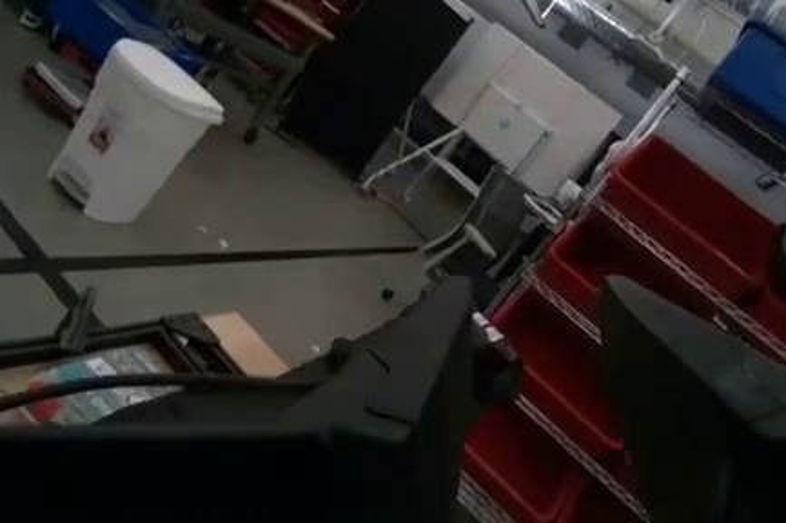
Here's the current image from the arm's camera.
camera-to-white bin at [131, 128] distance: 2.19 metres
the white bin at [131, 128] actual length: 0.66 metres
